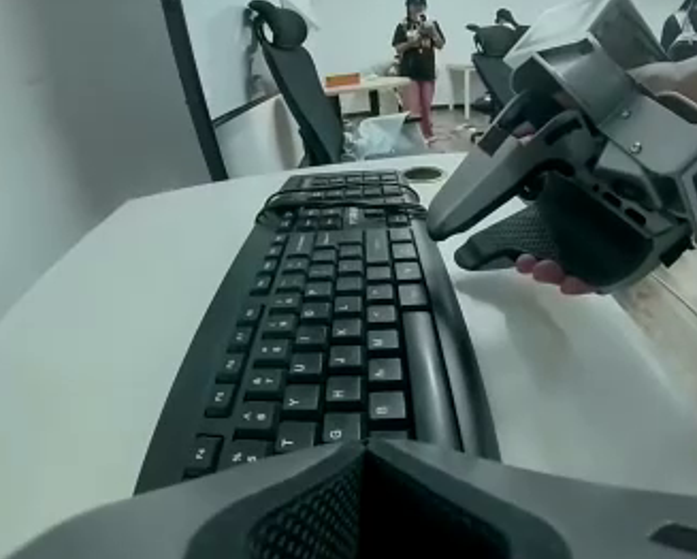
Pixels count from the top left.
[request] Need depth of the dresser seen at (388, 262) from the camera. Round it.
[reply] I can't answer that: there isn't a dresser in the photo.
[request] If I'm looking through this camera, how far away is the surface at (197, 442)? Round it.
[reply] 13 cm.
[request] I'm trying to tell which is farther from the camera, the black plastic keyboard seen at (333, 314) or the surface at (376, 427).
[reply] The black plastic keyboard seen at (333, 314) is the farther one.
